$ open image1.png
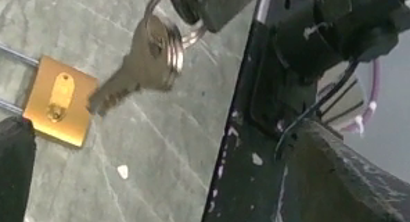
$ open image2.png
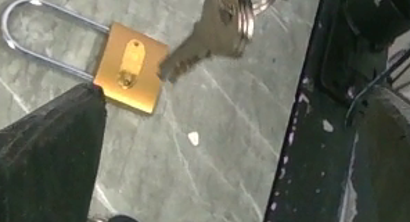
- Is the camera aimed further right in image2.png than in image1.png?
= no
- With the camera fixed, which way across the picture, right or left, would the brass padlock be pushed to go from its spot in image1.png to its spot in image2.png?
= right
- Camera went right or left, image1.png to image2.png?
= left
